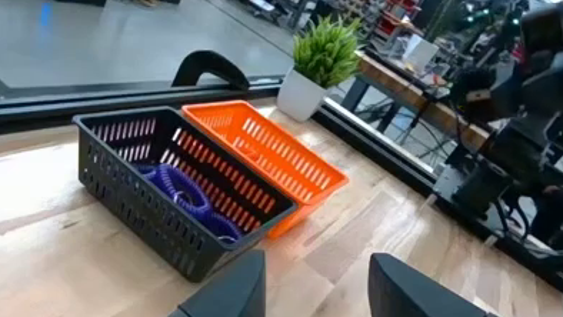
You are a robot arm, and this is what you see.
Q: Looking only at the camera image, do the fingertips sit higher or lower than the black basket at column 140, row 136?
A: lower
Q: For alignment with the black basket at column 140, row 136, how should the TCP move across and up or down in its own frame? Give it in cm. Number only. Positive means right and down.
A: [-13.8, 3.4]
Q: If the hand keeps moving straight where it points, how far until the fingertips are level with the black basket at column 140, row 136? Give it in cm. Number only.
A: 30.1
